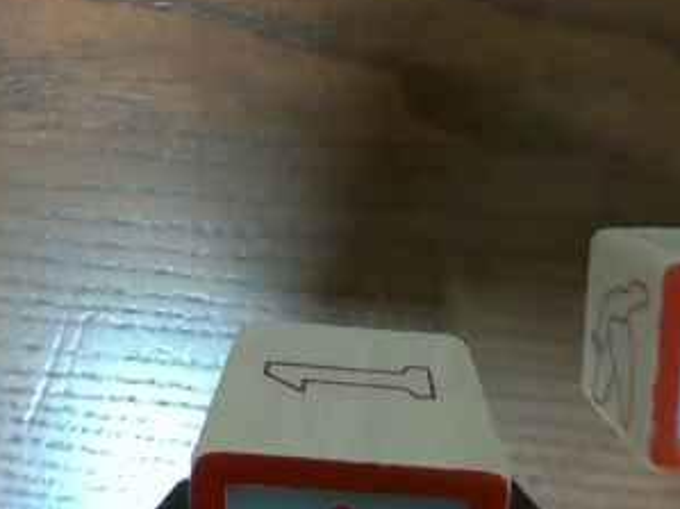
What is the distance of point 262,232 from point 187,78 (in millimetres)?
29

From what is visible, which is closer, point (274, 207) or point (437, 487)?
point (437, 487)

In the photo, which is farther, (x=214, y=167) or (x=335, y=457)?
(x=214, y=167)

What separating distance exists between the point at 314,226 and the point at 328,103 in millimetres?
21

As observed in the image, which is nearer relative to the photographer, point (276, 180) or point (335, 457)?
point (335, 457)

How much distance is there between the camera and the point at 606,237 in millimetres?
122

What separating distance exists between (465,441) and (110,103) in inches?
3.35

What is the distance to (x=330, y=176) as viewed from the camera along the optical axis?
12.7 cm

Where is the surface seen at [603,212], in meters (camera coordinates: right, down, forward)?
(0.045, -0.007, 0.126)

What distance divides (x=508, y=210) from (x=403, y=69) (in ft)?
0.10

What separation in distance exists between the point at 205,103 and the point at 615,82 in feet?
0.23

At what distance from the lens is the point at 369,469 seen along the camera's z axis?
7.1cm

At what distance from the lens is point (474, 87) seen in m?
0.12

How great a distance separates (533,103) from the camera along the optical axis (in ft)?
0.41

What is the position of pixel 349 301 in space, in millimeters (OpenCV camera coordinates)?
(2, 8, 130)

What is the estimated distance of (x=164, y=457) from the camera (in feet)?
0.45

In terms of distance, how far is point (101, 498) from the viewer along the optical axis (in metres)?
0.14

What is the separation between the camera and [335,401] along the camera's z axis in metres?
0.08

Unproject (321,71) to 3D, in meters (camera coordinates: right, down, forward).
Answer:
(-0.003, -0.031, 0.124)

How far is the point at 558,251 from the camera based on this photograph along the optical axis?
0.13m
